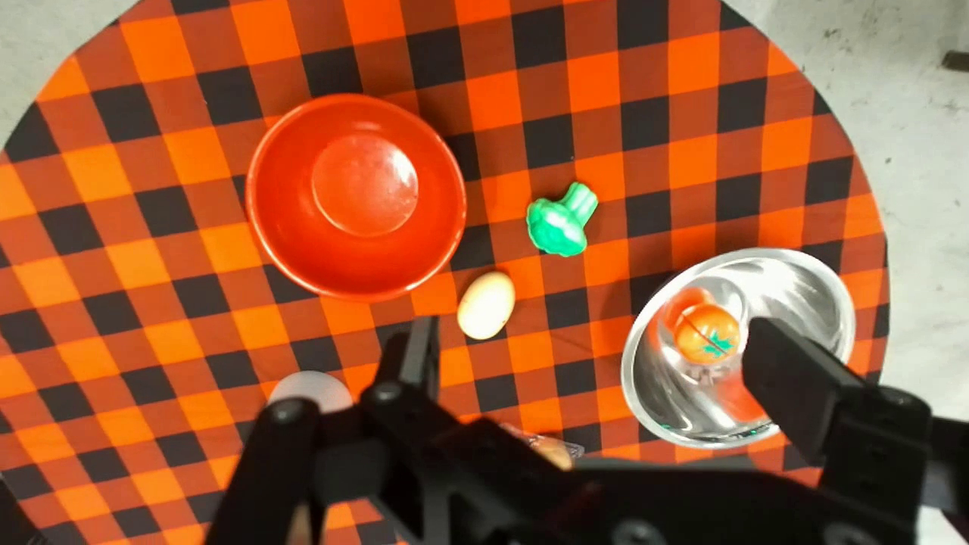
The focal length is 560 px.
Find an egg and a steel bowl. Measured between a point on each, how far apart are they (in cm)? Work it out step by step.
Egg: pixel (486, 305), depth ≈ 47.8 cm
Steel bowl: pixel (772, 282), depth ≈ 48.8 cm
Offset across the image ≈ 25.2 cm
Depth offset = 48.8 − 47.8 = 1.0 cm
Total distance = √(offset across the image² + depth offset²) = √(25.2² + 1.0²) = 25.2 cm
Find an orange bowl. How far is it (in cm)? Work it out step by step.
Location: (354, 184)
Edges: (296, 108), (415, 286)
Span in the image = √((415 − 296)² + (286 − 108)²) = 214 px
Real span ≈ 16.0 cm
Distance from the camera = focal length × real span ÷ span in the image = 560 × 16.0 ÷ 214 = 41.9 cm
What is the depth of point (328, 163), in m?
0.453
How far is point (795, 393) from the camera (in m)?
0.137
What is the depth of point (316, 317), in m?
0.513
